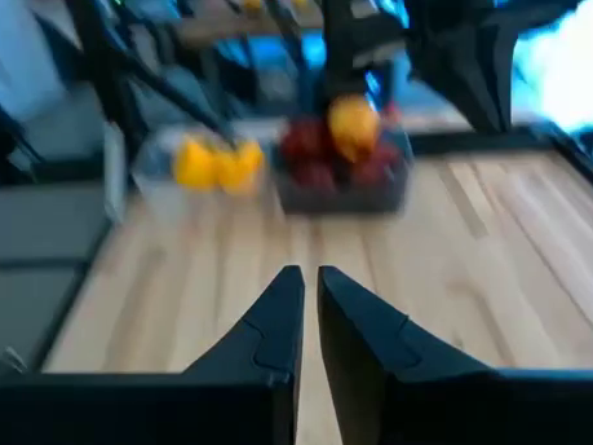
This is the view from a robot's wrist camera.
Prompt: distance from camera to point (153, 286) (cm)? Leave out the unit.
Response: 54.8

Prompt: distance from camera to point (467, 57) (cm)? Leave out the unit.
Response: 28.6

Prompt: distance from camera to point (521, 38) (cm)? Leave out the unit.
Response: 28.9

Prompt: distance from camera to point (451, 239) (cm)? Leave out the unit.
Response: 58.0

